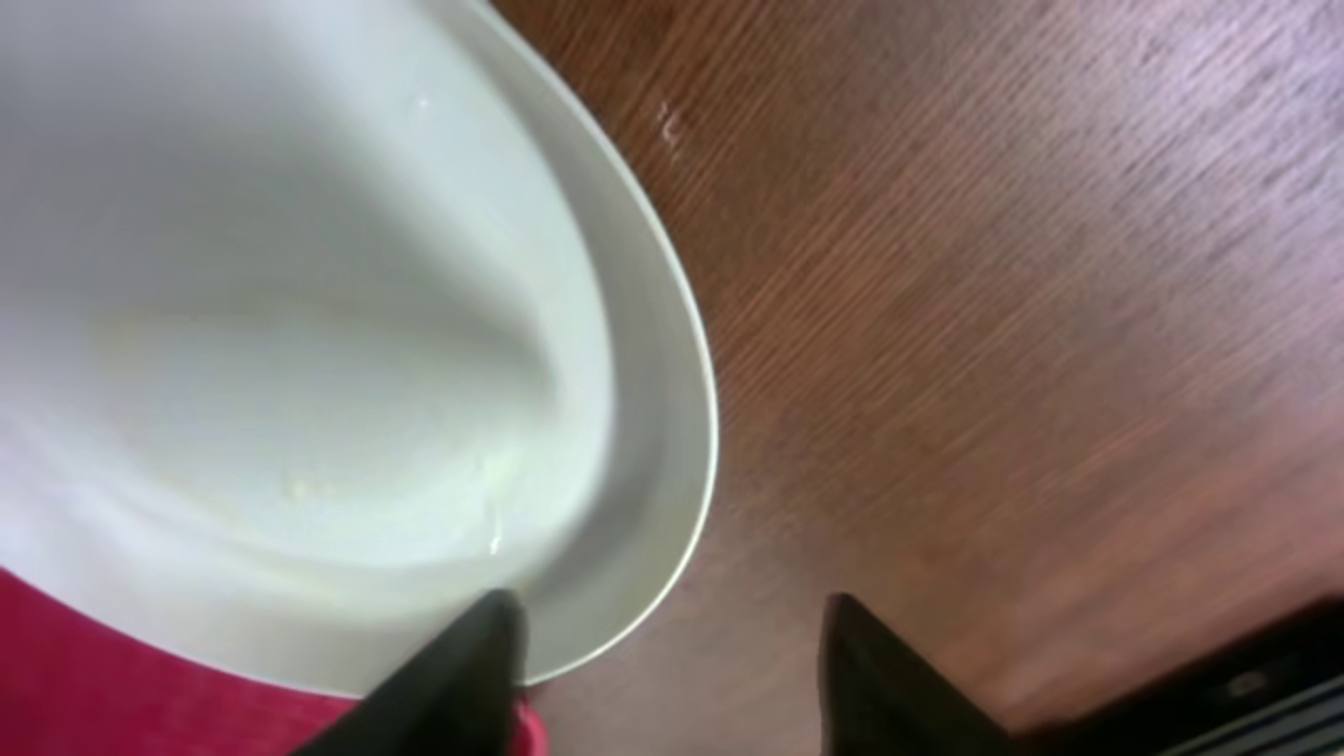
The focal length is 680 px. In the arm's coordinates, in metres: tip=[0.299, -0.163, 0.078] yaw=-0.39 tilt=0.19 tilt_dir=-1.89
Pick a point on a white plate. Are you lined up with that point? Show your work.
White plate: at (244, 137)
Where the gripper would land: (663, 349)
Gap right in the image: about -0.082 m
Gap up in the image: about 0.045 m
Image right, in the arm's axes = (cos(yaw), sin(yaw)) = (cos(-0.39), sin(-0.39)) = (0.925, -0.380)
Image up, in the arm's axes = (-sin(yaw), cos(yaw)) = (0.380, 0.925)
Move = gap right * image right + gap up * image up = -0.082 * (0.925, -0.380) + 0.045 * (0.380, 0.925) = (-0.059, 0.073) m
Target = tip + move = (0.299, -0.163) + (-0.059, 0.073) = (0.240, -0.090) m
Distance to move = sqrt((-0.059)^2 + 0.073^2) = 0.094 m
Lined up (within 0.02 m)? 0.094 >= 0.02, so no
